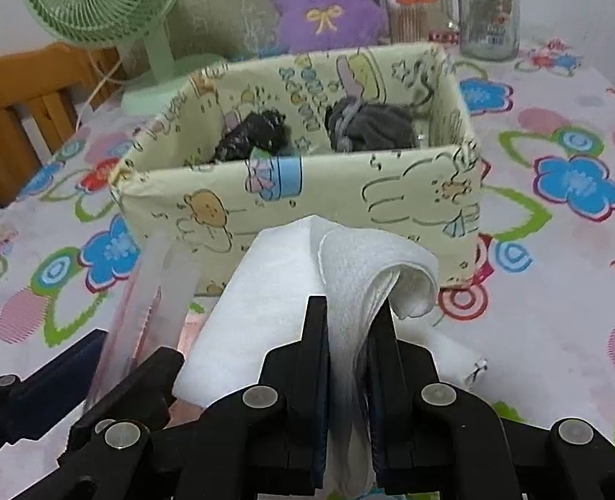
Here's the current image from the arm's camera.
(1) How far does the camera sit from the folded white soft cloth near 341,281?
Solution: 11 cm.
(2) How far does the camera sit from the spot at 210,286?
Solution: 27 cm.
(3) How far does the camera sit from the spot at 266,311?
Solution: 13 cm.
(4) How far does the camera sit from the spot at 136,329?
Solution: 15 cm.
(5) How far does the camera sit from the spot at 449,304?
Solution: 24 cm.
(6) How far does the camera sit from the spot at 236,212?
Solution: 22 cm.
